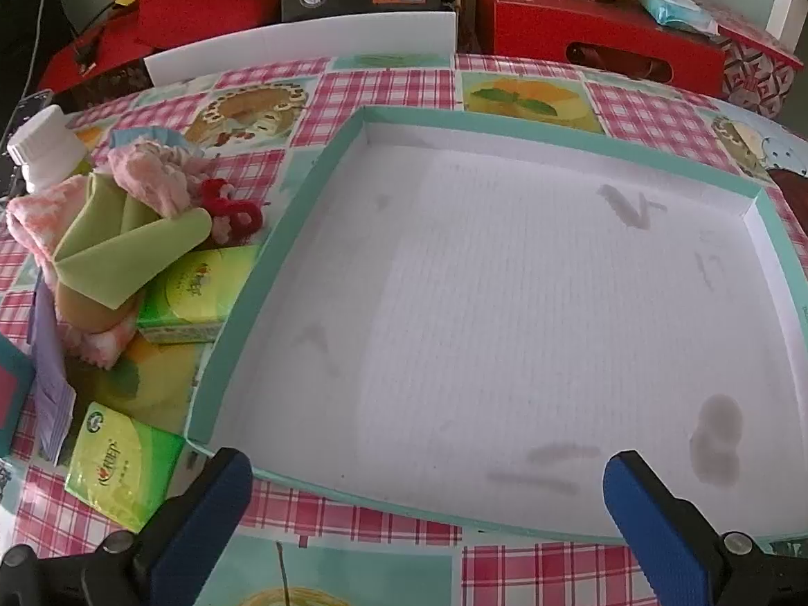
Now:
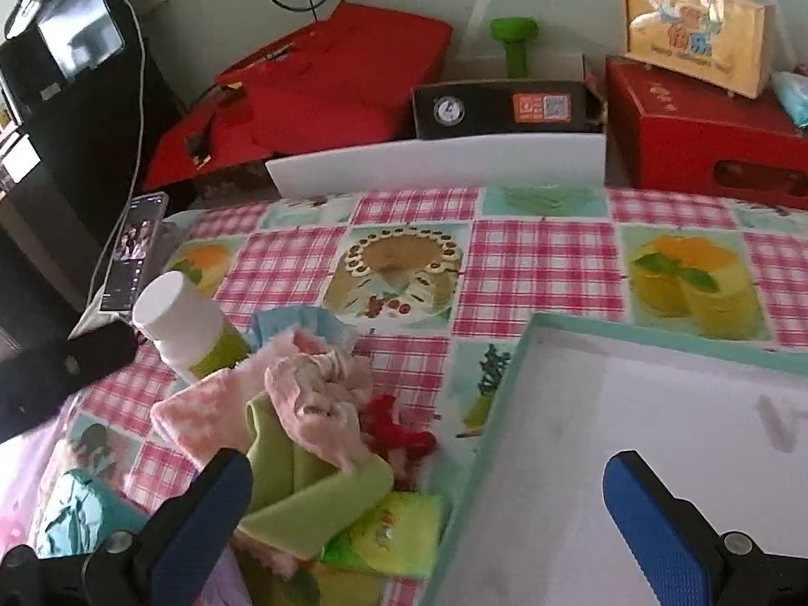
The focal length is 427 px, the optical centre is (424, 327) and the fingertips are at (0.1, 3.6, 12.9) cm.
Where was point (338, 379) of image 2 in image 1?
[175, 162]
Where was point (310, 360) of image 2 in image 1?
[152, 144]
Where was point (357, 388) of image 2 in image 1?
[193, 175]
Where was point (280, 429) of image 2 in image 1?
[114, 189]
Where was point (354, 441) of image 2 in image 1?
[178, 189]
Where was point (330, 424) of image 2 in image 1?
[154, 163]
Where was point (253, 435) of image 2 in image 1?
[88, 196]
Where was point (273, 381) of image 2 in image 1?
[115, 154]
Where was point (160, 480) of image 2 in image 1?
[14, 321]
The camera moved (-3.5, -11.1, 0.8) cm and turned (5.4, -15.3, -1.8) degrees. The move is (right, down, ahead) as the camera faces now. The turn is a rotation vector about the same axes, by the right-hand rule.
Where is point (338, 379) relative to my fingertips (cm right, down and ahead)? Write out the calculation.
Same point in image 1: (175, 162)
Lens distortion: too large to triangulate
Depth ≈ 24.5 cm
Right of the camera = (x - centre x) * depth / focal length = (338 - 424) * 24.5 / 427 = -4.9 cm
Down from the camera = (y - centre y) * depth / focal length = (379 - 327) * 24.5 / 427 = 3.0 cm
Offset = (right, down, depth) - fingertips = (-4.9, 3.0, 24.5) - (0.1, 3.6, 12.9) = (-5.0, -0.6, 11.6) cm
Would the fingertips close on that exact spot? no
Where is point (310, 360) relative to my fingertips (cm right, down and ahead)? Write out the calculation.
Same point in image 1: (152, 144)
Lens distortion: too large to triangulate
Depth ≈ 23.4 cm
Right of the camera ≈ -6.4 cm
Down from the camera ≈ 1.8 cm
Offset = (right, down, depth) - fingertips = (-6.4, 1.8, 23.4) - (0.1, 3.6, 12.9) = (-6.5, -1.8, 10.5) cm
Would the fingertips close on that exact spot? no
